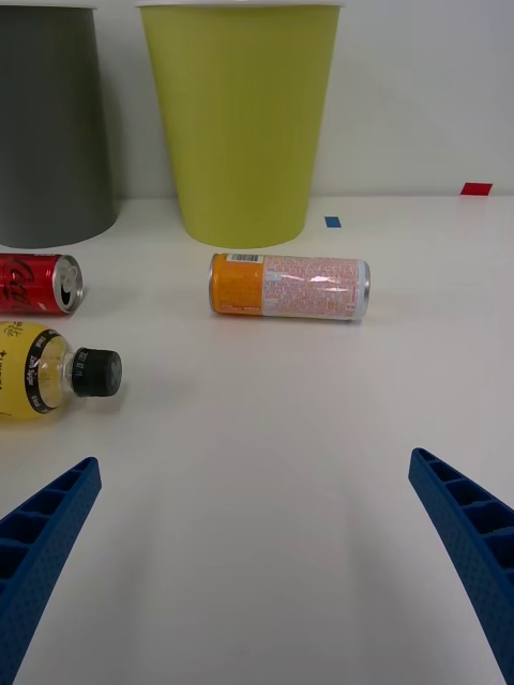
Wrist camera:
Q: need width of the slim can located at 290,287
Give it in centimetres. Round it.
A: approx. 5 centimetres
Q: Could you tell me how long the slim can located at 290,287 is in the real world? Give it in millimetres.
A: approx. 131 millimetres
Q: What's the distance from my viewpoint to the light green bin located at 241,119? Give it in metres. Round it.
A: approx. 0.40 metres
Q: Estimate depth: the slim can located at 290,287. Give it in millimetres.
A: approx. 347 millimetres
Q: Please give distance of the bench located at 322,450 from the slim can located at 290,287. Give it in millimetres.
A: approx. 141 millimetres
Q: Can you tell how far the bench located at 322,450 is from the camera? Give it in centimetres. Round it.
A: approx. 26 centimetres
